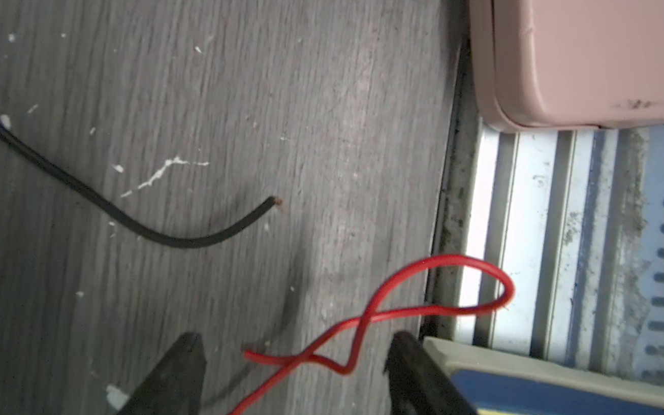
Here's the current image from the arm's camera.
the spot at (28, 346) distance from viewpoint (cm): 11
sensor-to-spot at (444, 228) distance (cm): 16
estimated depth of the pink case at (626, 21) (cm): 13
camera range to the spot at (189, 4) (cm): 11
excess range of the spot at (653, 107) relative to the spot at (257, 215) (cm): 3
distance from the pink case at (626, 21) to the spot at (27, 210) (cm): 22
